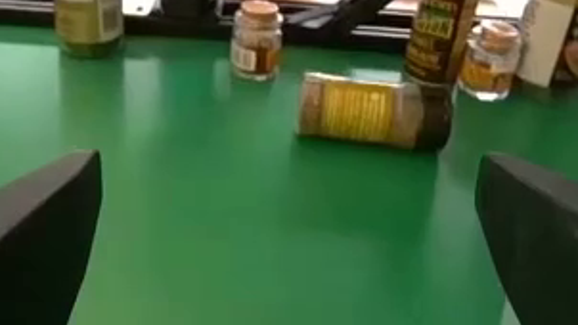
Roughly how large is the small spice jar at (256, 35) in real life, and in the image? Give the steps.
Actual size ≈ 6.4 cm
Edge pixels: (256, 0), (256, 79)
Size in the image = 79 - 0 = 79 px
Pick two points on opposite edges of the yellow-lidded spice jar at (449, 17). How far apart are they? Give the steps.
Actual size ≈ 4.2 cm
Edge pixels: (418, 10), (471, 22)
Size in the image = sqrt((471 - 418)^2 + (22 - 10)^2) = 54 px
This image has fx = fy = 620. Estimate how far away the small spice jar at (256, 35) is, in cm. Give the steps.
Distance = focal length * actual size / size in the image = 620 * 6.4 / 79 = 50.2 cm
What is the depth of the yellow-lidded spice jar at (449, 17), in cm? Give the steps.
Distance = focal length * actual size / size in the image = 620 * 4.2 / 54 = 48.2 cm
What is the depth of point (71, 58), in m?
0.529
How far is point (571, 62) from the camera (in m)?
0.500
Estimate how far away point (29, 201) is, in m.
0.081
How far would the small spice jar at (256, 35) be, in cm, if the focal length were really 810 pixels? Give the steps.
Distance = focal length * actual size / size in the image = 810 * 6.4 / 79 = 65.6 cm
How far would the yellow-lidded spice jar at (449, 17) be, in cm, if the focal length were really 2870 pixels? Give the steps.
Distance = focal length * actual size / size in the image = 2870 * 4.2 / 54 = 223.2 cm
